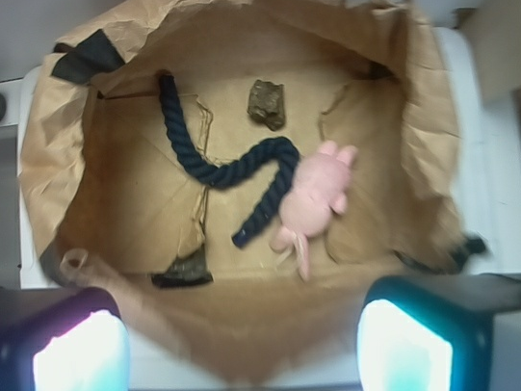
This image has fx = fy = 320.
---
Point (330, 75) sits 0.27 m from the camera.
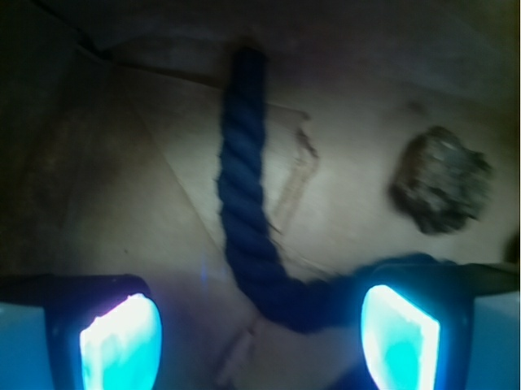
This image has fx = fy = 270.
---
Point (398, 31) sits 0.09 m from the camera.
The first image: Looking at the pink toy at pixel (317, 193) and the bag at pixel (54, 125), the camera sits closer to the bag.
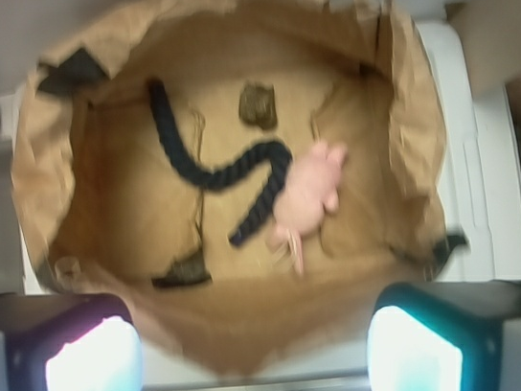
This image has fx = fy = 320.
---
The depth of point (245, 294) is 0.25 m.
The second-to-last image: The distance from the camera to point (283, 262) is 0.11 m.
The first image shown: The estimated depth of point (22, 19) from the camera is 0.21 m.
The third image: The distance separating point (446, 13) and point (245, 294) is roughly 0.29 m.
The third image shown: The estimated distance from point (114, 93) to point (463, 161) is 0.30 m.
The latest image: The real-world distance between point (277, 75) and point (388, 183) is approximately 0.13 m.
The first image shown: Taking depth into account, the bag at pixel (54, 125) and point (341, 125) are 0.21 m apart.
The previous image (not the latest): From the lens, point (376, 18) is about 0.09 m away.
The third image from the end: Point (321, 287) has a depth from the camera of 0.24 m.
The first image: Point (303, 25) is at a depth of 0.22 m.
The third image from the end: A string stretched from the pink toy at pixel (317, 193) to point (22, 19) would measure 0.26 m.
